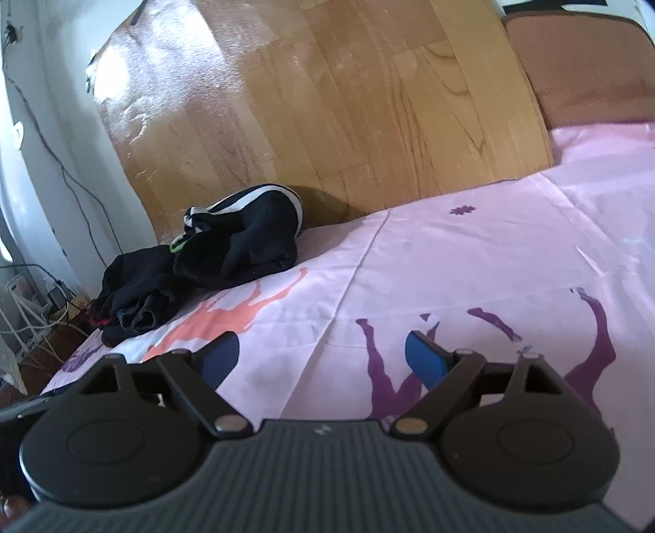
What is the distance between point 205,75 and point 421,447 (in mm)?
542

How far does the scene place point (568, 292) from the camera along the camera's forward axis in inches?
5.67

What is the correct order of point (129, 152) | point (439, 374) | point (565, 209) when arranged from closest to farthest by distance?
point (439, 374) → point (565, 209) → point (129, 152)

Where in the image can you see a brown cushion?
[573, 65]

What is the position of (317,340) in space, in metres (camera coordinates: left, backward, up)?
(0.007, -0.221, -0.050)

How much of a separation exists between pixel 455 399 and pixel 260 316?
0.24 m

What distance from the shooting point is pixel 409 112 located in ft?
1.17

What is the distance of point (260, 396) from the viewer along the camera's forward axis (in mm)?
190

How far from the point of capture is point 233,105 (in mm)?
418

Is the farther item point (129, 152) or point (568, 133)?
point (129, 152)

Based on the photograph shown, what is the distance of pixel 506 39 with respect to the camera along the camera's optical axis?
25.6 cm

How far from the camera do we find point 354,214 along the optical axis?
0.46 meters

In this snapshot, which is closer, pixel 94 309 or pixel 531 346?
pixel 531 346

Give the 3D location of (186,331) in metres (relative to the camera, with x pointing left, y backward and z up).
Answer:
(0.161, -0.320, -0.068)

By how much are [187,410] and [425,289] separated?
0.19m

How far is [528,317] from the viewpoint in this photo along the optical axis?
14.8 cm

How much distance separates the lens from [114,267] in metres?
0.42

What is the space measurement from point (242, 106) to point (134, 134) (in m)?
0.26
